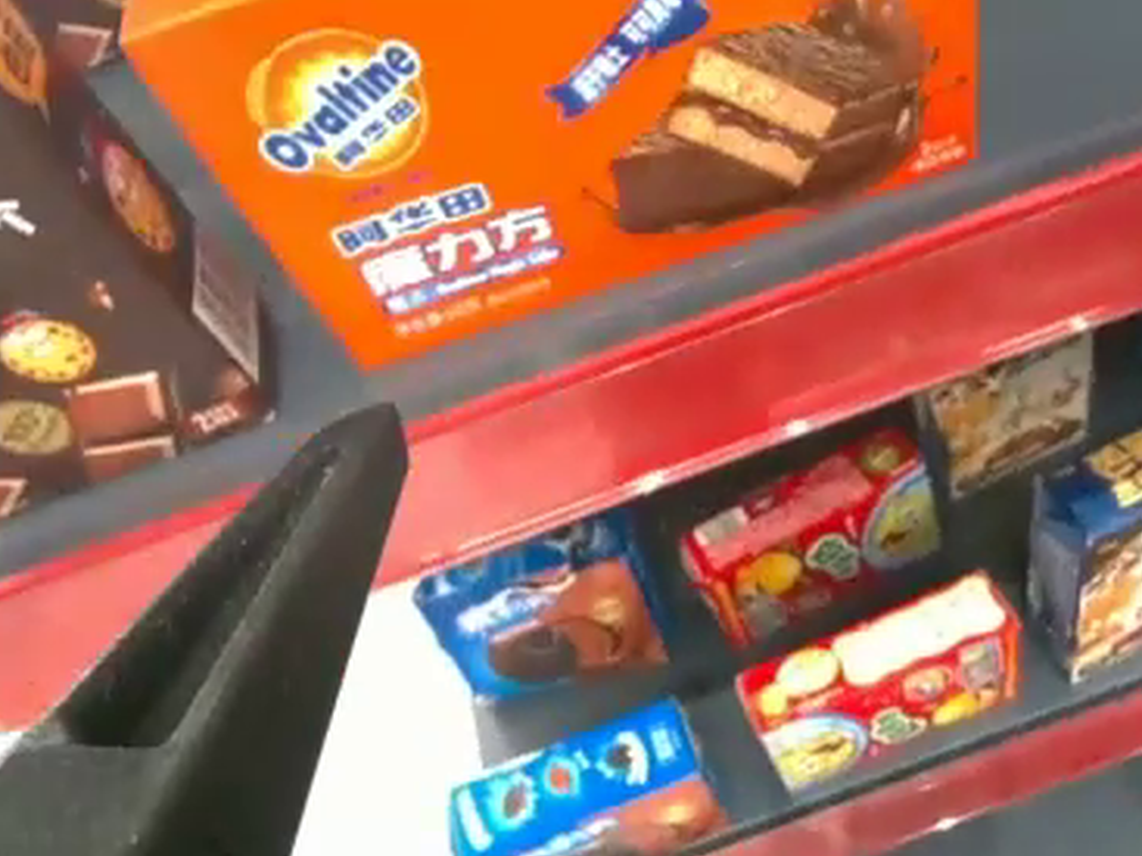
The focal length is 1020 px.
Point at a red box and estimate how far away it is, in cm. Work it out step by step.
Location: (838, 524)
Opposite edges: (700, 593), (926, 480)
Size in the image = sqrt((926 - 700)**2 + (593 - 480)**2) = 253 px
Actual size ~ 15.1 cm
Depth = focal length * actual size / size in the image = 1020 * 15.1 / 253 = 60.9 cm
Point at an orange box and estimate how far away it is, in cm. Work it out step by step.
Location: (502, 119)
Opposite edges: (200, 150), (972, 150)
Size in the image = 972 - 200 = 772 px
Actual size ~ 18.2 cm
Depth = focal length * actual size / size in the image = 1020 * 18.2 / 772 = 24.0 cm
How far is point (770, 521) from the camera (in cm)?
60.6
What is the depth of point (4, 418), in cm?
24.3
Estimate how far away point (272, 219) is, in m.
0.23
